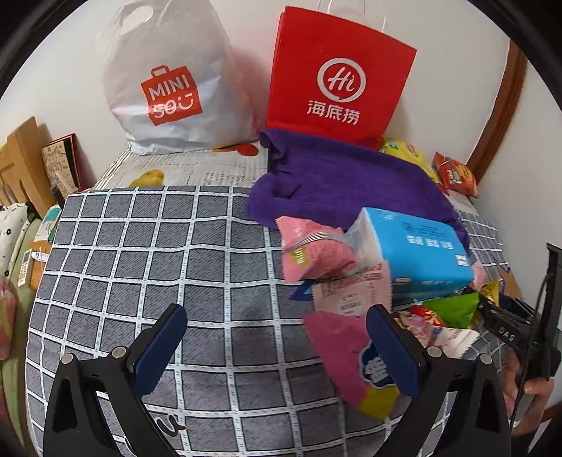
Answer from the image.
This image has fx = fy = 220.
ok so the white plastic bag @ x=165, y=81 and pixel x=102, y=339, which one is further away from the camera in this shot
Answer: The white plastic bag @ x=165, y=81
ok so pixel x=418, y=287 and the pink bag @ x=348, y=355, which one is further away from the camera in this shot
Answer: Pixel x=418, y=287
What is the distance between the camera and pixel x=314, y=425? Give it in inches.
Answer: Approx. 4.8 inches
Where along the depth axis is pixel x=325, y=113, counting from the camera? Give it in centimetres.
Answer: Approx. 32.5 centimetres
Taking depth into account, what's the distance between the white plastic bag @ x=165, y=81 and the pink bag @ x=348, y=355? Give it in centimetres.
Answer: Approx. 38.8 centimetres
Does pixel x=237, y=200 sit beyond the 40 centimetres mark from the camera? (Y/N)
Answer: N
